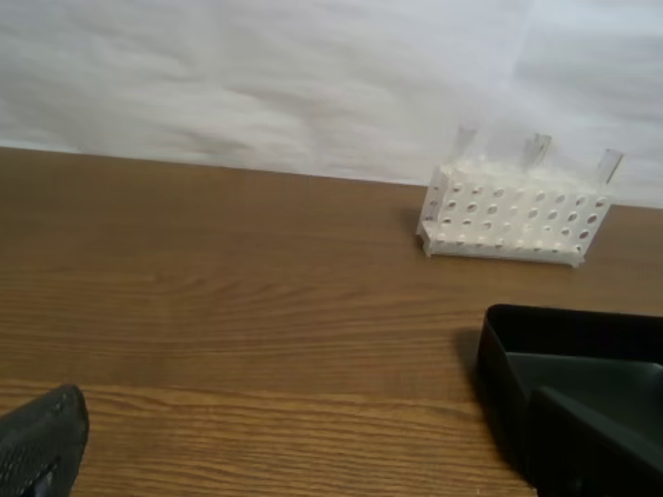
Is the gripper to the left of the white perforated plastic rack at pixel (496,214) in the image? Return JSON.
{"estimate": true}
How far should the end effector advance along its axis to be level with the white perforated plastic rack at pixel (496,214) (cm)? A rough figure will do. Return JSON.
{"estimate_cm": 36}
